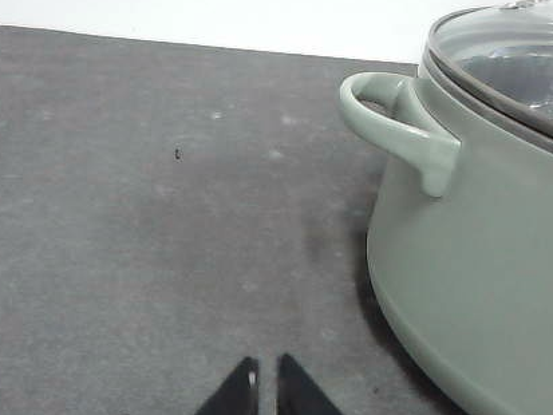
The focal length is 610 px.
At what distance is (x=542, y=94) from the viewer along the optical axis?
1.167ft

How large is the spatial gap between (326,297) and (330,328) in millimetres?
25

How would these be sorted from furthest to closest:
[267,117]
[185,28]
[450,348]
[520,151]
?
[185,28] → [267,117] → [450,348] → [520,151]

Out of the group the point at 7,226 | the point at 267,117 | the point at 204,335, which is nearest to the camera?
the point at 204,335

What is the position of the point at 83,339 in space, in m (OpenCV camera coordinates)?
(-0.092, 0.063, 0.290)

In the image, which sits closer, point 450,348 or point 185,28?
point 450,348

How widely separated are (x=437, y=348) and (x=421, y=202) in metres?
0.06

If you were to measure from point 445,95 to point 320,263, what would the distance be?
153 millimetres

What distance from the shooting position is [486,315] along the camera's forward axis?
0.23 m

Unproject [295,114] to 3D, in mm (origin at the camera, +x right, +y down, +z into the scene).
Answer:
(17, -87, 569)

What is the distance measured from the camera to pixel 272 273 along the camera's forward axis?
35.1 cm

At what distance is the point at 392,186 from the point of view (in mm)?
280

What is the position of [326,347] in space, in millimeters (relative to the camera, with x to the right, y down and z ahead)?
(25, 70, 303)

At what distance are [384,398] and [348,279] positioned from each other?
9.0cm

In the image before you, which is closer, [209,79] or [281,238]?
[281,238]

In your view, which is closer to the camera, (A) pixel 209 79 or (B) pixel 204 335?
(B) pixel 204 335

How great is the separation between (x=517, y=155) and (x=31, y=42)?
0.59 meters

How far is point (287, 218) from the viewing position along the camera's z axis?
404 mm

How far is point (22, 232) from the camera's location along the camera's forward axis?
0.36 metres

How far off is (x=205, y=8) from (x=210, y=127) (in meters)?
0.24

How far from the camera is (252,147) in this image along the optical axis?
0.49m

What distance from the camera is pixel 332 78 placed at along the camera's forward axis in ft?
2.19

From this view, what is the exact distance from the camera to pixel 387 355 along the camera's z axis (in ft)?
0.99
